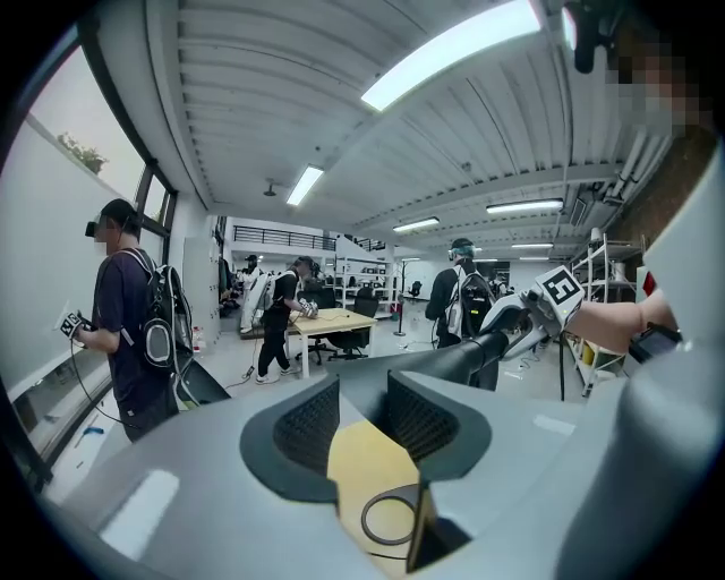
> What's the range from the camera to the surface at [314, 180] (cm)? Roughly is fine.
188 cm
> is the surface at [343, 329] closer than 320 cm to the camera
Yes
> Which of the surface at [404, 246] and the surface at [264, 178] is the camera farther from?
The surface at [404, 246]
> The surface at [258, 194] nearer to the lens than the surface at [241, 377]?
No
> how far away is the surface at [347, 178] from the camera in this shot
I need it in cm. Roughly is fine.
242 cm
